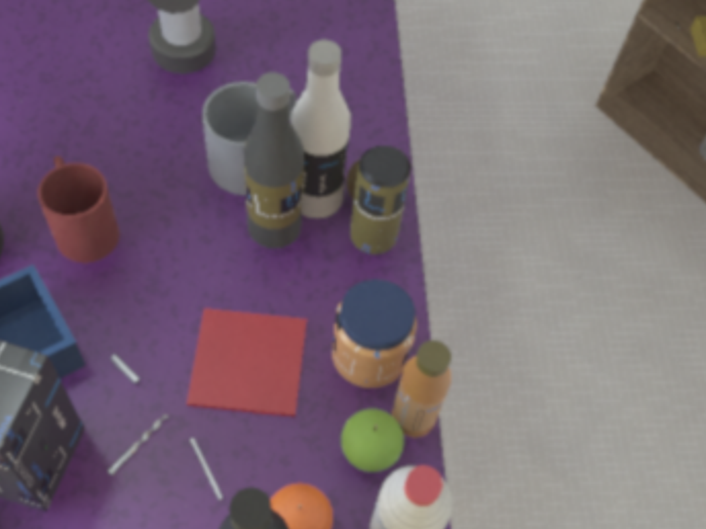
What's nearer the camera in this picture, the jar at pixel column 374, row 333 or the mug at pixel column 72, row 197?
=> the jar
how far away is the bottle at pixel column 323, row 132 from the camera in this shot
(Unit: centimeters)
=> 91.9 cm
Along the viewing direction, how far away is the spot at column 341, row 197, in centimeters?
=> 104.5 cm
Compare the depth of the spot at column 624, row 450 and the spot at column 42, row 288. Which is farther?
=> the spot at column 624, row 450
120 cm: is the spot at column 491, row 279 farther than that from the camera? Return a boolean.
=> true
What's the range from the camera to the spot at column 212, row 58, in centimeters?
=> 114.8 cm
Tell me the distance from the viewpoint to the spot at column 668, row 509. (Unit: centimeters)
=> 158.4 cm
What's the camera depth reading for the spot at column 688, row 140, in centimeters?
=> 201.5 cm
